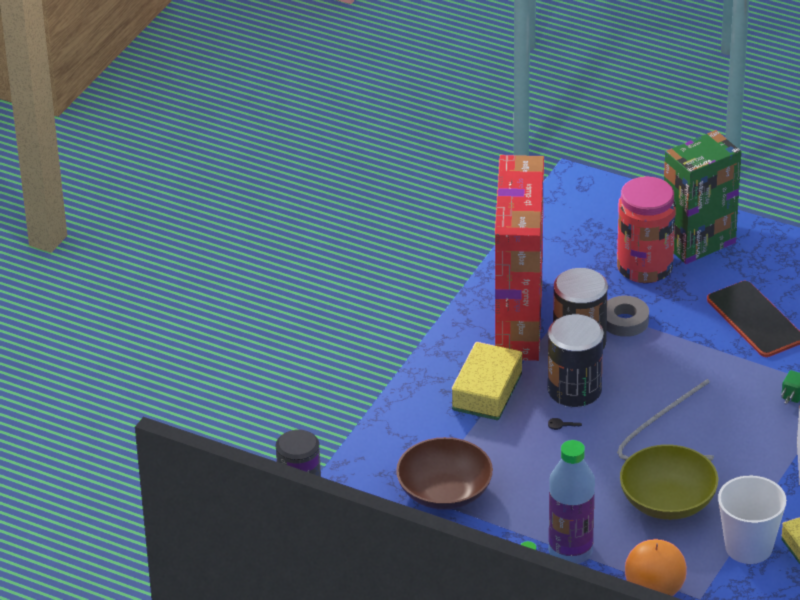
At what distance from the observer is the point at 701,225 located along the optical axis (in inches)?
181.04

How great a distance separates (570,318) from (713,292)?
0.290 metres

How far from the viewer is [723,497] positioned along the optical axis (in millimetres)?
4149

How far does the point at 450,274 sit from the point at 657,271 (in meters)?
1.105

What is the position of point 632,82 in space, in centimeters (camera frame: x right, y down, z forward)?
(43.7, -40.8, 607.4)

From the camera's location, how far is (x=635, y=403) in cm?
440.3

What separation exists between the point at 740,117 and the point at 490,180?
1.525ft

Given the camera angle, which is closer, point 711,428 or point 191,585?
point 191,585

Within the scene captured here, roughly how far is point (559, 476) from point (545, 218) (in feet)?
2.342

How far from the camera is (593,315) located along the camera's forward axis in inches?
174.14

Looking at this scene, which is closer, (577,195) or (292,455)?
(292,455)

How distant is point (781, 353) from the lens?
4477 mm

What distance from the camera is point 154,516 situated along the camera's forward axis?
3858 mm

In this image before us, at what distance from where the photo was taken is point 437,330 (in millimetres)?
4528

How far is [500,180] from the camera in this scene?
442.4 cm

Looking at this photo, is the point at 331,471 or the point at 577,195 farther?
the point at 577,195

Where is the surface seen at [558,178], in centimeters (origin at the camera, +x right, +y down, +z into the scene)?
(23.5, -18.0, 478.8)
